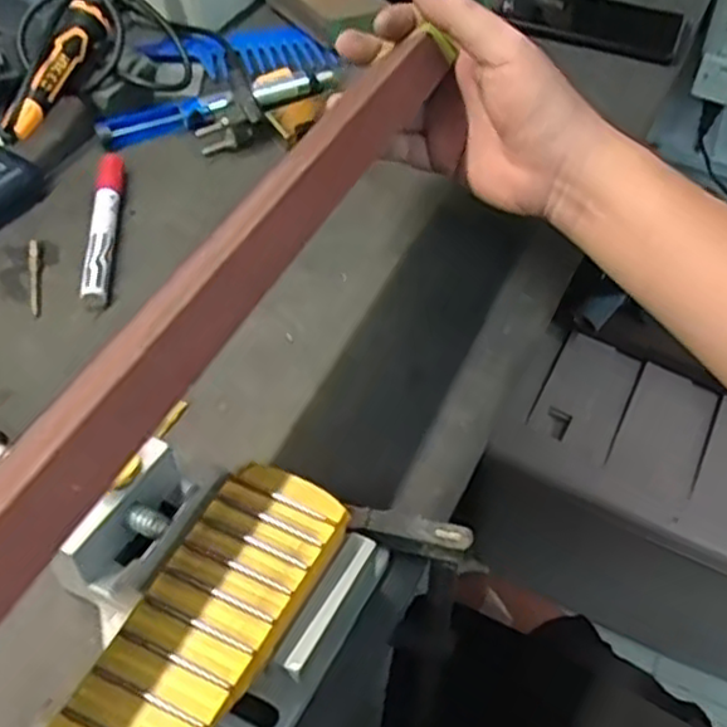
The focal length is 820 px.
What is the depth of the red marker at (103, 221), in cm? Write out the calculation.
Opposite edges: (114, 153), (93, 309)
True size across the view ≈ 10.4 cm
Apparent size = √((114 - 93)² + (309 - 153)²) = 157 px
Distance = focal length × true size / apparent size = 820 × 10.4 / 157 = 54.3 cm
